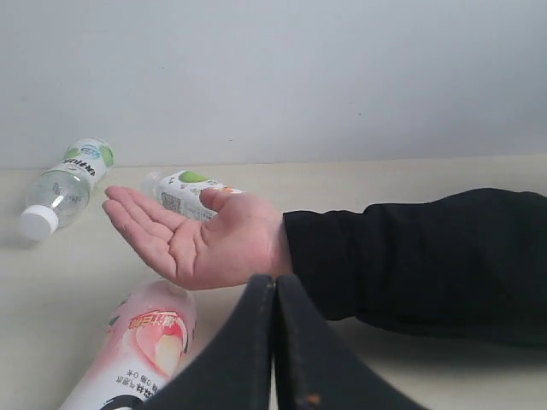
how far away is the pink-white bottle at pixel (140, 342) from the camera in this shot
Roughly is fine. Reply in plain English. Looks like 30 centimeters.
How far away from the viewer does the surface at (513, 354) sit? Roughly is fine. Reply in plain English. Roughly 35 centimeters.
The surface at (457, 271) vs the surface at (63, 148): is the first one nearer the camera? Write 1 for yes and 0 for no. 1
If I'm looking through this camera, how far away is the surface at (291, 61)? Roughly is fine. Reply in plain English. About 62 centimeters from the camera.
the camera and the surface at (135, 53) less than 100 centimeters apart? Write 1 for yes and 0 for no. 1
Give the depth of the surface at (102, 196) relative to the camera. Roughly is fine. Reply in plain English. Approximately 63 centimeters.
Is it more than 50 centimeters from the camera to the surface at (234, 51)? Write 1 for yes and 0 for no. 1
